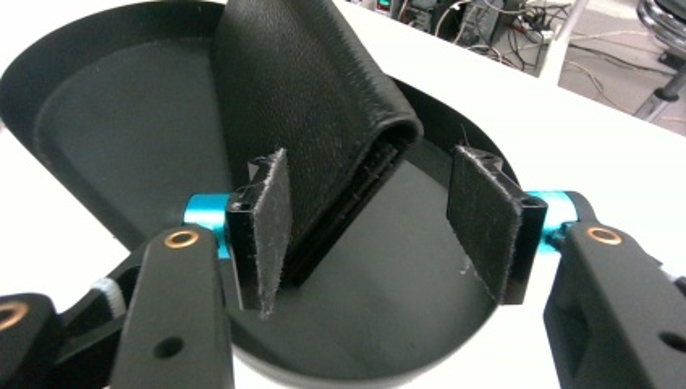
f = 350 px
Where in the image can you see the wallet? Answer: (x=316, y=122)
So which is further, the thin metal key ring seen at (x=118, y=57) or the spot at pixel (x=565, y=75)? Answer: I can't answer that: there isn't a thin metal key ring in the photo.
Depth estimate for the spot at pixel (x=369, y=91), please. (in millimeters) Answer: The estimated depth of the spot at pixel (x=369, y=91) from the camera is 99 millimeters.
